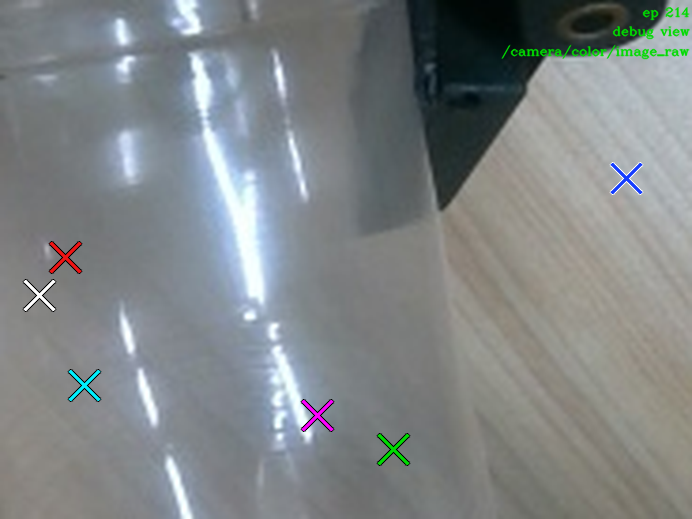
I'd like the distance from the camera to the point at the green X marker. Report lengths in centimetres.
7.9
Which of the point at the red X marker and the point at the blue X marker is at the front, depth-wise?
point at the red X marker
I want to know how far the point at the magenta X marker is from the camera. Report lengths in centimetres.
7.5
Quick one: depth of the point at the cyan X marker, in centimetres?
7.3
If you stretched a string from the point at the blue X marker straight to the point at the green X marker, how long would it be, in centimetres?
10.9
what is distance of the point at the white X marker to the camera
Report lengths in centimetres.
7.2
